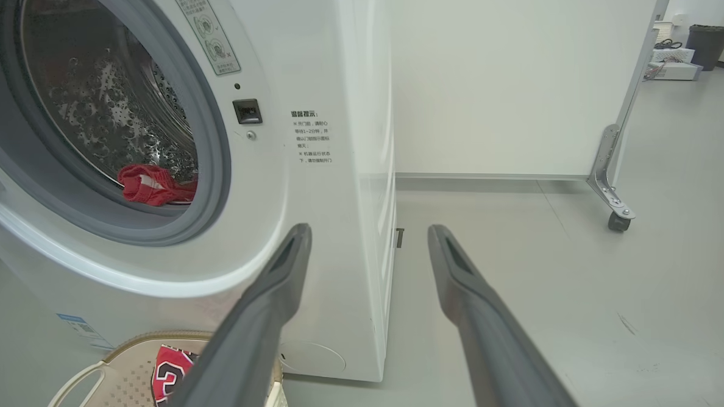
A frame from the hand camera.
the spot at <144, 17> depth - 8.4 in
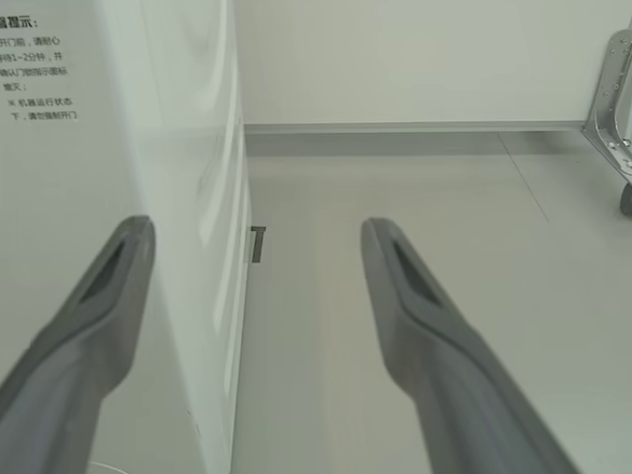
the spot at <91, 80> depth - 7.8 in
